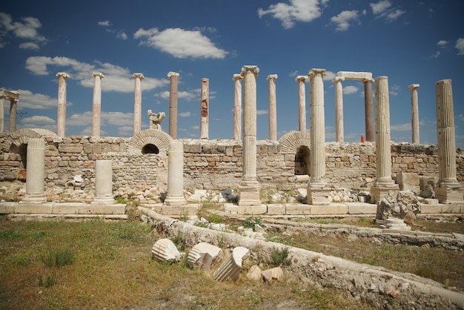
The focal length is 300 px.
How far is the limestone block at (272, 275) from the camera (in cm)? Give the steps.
Edge pixels: (262, 276), (283, 272)
Physical span ≈ 34.5 cm
Span in pixels = √((283 - 262)² + (276 - 272)²) = 21 px
Depth = focal length · physical span / span in pixels = 300 · 34.5 / 21 = 492.9 cm
